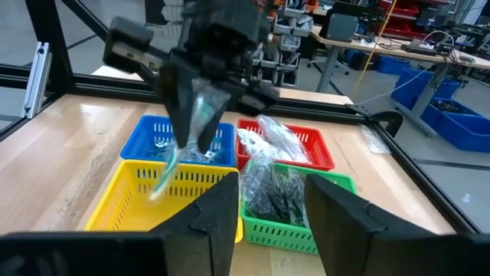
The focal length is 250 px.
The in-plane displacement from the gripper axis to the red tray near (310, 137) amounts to 108 mm to the right and 102 mm down.
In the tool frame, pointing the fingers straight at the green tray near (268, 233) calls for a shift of 15 mm to the right and 145 mm down.
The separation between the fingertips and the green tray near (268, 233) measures 197 mm.
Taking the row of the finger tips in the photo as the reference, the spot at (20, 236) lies below it.
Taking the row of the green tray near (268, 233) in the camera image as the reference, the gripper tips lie above it.
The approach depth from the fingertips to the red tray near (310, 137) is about 335 mm.
